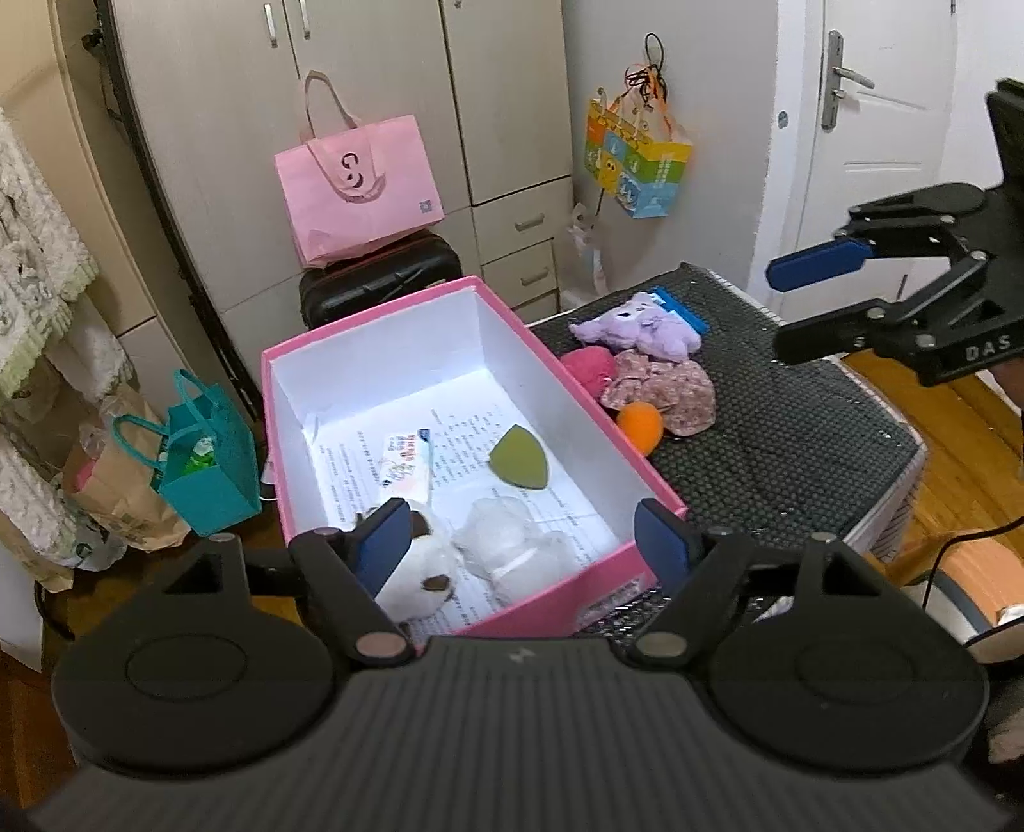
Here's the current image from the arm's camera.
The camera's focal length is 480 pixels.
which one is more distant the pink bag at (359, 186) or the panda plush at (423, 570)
the pink bag
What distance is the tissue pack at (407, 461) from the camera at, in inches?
15.1 in
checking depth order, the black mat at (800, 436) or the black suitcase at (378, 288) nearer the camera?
the black mat
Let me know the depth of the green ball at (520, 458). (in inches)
15.2 in
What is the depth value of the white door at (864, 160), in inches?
32.0 in
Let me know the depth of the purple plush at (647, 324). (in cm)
44.1 cm
